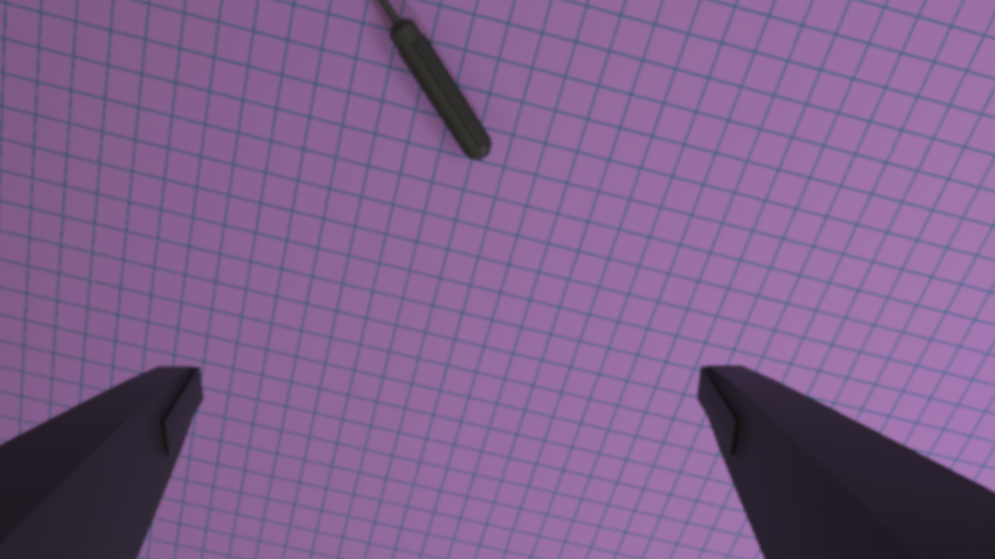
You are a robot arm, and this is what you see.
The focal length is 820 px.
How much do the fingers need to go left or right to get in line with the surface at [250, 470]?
left by 10.8 centimetres
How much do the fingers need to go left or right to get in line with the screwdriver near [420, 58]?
left by 1.2 centimetres
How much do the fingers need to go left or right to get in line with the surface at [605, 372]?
right by 7.9 centimetres
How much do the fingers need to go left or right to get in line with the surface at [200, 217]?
left by 11.8 centimetres
